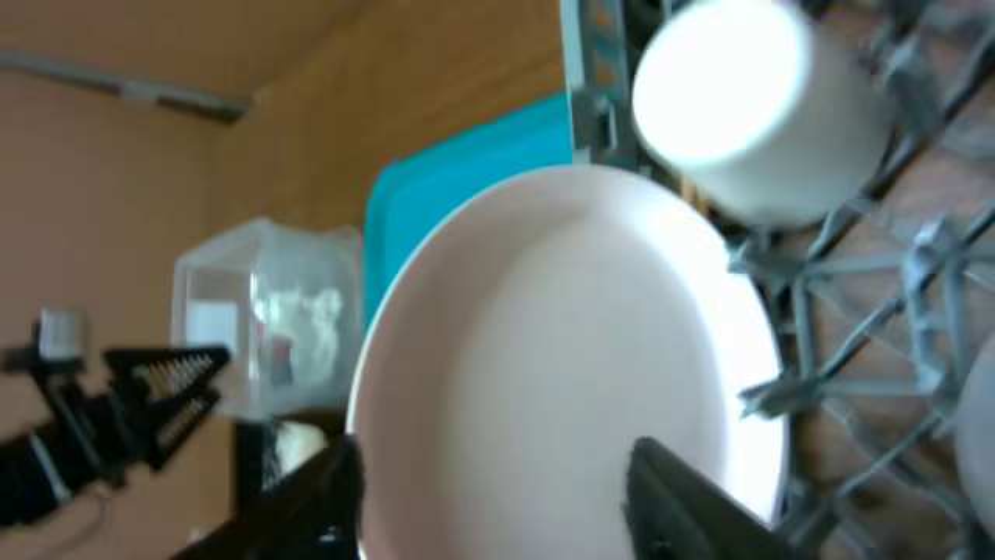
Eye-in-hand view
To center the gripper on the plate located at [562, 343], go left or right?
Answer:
right
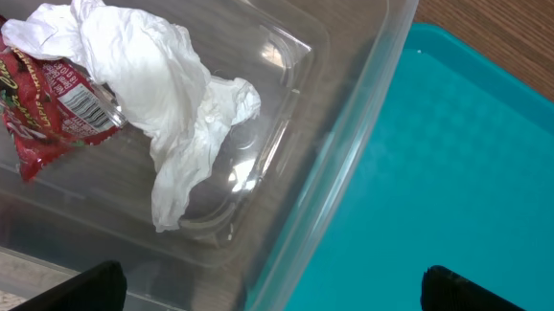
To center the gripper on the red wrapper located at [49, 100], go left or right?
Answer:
left
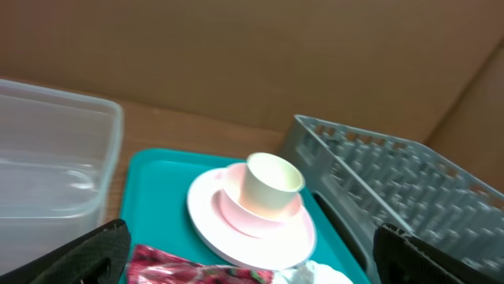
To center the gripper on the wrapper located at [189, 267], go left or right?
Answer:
left
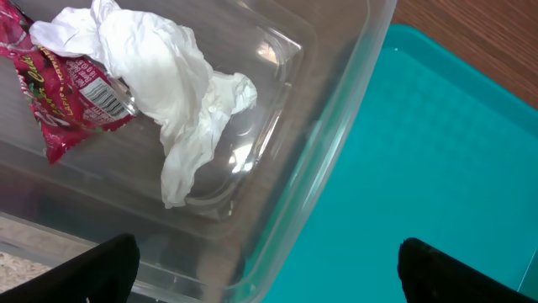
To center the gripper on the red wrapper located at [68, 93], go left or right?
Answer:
left
